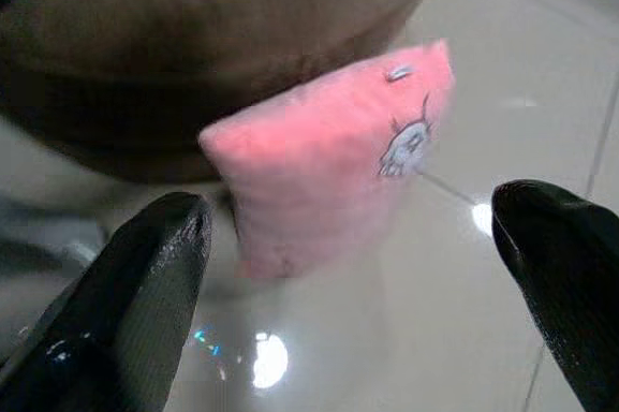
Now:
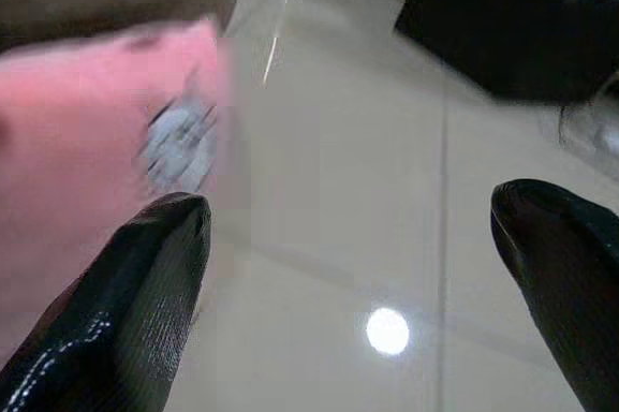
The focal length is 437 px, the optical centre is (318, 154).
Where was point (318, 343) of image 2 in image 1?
[467, 270]
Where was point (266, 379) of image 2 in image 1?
[426, 289]
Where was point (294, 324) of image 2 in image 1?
[449, 253]
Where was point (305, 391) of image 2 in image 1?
[455, 302]
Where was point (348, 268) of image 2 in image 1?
hidden
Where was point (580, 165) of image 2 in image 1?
out of view
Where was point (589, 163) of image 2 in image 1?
out of view
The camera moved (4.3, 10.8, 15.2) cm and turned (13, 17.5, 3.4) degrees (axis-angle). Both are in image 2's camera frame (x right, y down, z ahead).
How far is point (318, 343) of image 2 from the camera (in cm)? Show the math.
Same point in image 1: (467, 270)
Lens distortion: small
Without the rotation = (467, 270) rotated by (-13, -17.5, -3.4) degrees = (344, 369)
Shift in x = 344 − 318 = 26 px
Pixels from centre = 344 − 318 = 26 px
Depth = (focal length × move right − pixels from centre × move ahead) / shift = (437 × 4.3 − 26 × 15.2) / 26 = (1879.1 − 395.2) / 26 = 1483.9 / 26 = 57.1 cm
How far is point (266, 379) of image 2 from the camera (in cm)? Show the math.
Same point in image 1: (426, 289)
Lens distortion: small
Without the rotation = (426, 289) rotated by (-13, -17.5, -3.4) degrees = (305, 399)
Shift in x = 305 − 266 = 39 px
Pixels from centre = 305 − 318 = -13 px
Depth = (focal length × move right − pixels from centre × move ahead) / shift = (437 × 4.3 − (-13) × 15.2) / 39 = (1879.1 − (-197.6)) / 39 = 2076.7 / 39 = 53.2 cm
